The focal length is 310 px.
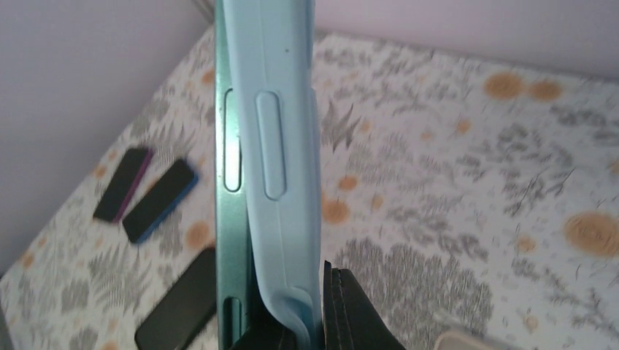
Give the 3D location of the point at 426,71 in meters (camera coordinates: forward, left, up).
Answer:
(0.410, -0.152, 0.140)

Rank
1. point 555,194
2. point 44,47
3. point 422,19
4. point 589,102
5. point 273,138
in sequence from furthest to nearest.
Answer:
1. point 44,47
2. point 422,19
3. point 589,102
4. point 555,194
5. point 273,138

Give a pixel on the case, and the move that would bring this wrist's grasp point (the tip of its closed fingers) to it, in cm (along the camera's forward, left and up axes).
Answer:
[281,146], offset (-4.5, 0.7, 3.9)

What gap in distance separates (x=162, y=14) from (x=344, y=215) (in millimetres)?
607

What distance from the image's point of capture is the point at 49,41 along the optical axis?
0.550 m

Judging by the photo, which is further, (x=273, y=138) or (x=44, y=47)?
(x=44, y=47)

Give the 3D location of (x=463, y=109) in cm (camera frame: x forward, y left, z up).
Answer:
(36.6, -17.9, 8.1)

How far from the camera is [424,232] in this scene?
1.059ft

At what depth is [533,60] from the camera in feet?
1.162

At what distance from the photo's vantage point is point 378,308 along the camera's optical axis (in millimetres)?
309

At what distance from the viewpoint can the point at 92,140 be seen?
66.2 cm

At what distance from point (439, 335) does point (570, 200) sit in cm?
17.1

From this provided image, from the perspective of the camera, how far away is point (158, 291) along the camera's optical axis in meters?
0.427

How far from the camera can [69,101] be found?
0.607 m

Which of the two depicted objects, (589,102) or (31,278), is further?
(31,278)

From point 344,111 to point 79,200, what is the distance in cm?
54.0

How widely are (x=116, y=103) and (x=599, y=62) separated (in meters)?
0.792

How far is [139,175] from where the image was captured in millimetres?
552
